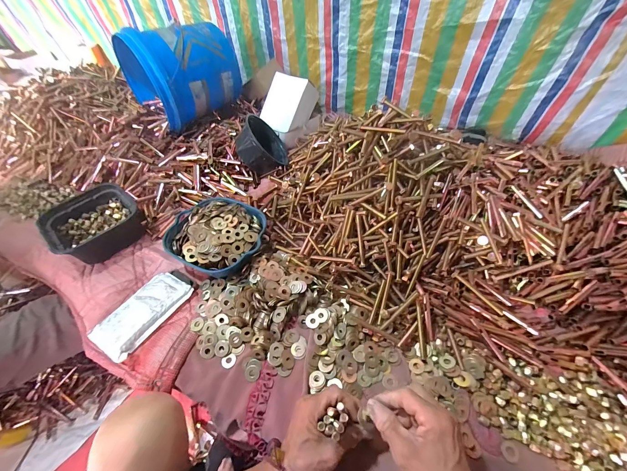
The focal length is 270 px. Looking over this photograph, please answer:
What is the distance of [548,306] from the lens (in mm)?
507

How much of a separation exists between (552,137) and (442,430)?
95.0 cm

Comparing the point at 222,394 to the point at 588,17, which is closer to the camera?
the point at 222,394

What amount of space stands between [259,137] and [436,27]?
1.873 feet

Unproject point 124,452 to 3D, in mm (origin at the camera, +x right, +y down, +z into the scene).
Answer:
(-224, 257, 320)

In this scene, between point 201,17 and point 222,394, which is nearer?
point 222,394

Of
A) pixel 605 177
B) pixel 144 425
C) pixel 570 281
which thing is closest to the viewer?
pixel 144 425

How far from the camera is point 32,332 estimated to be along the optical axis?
0.677 metres

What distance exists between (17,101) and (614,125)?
1.955m

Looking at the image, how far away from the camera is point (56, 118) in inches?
37.52

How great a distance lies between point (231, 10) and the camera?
3.162ft

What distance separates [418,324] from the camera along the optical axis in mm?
478

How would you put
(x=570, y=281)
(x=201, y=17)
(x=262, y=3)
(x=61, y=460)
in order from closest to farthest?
1. (x=570, y=281)
2. (x=61, y=460)
3. (x=262, y=3)
4. (x=201, y=17)

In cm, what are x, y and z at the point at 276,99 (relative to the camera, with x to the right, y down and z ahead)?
(-11.8, -43.7, 86.9)

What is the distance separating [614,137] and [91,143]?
5.055ft

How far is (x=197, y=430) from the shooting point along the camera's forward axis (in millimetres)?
778

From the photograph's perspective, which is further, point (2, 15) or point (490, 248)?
point (2, 15)

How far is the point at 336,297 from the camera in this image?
53.8 centimetres

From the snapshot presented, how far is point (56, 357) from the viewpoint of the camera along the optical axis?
738 mm

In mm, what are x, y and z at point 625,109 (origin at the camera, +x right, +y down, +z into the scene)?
(821, -330, 711)

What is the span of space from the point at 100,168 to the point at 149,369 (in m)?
0.588

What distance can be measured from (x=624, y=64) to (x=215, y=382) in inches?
44.38

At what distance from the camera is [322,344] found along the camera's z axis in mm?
471
